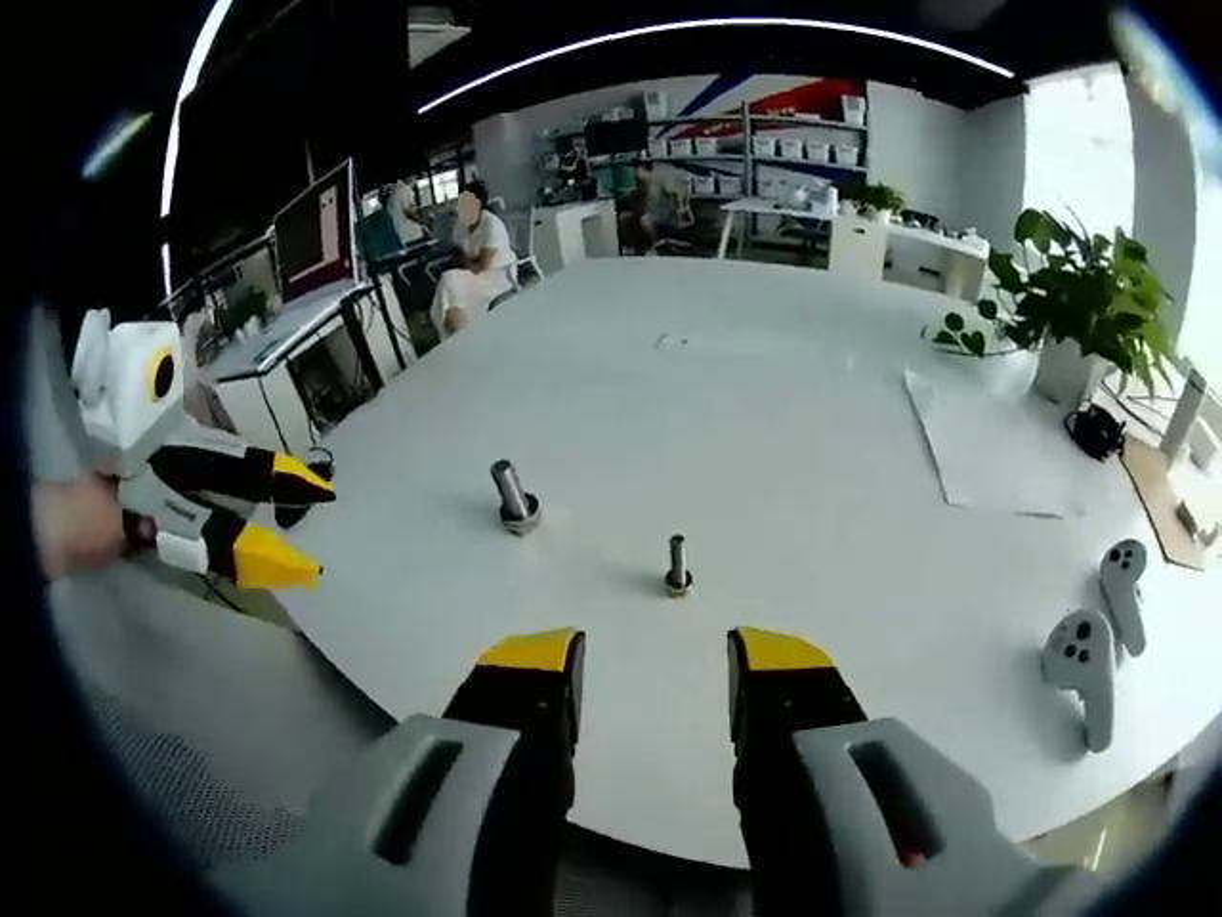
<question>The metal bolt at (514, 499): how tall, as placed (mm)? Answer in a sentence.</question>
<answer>It stands 67 mm high.</answer>
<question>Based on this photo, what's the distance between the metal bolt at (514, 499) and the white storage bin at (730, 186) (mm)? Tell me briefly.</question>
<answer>Somewhere around 5941 mm.</answer>
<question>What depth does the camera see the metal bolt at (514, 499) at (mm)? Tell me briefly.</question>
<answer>Roughly 321 mm.</answer>
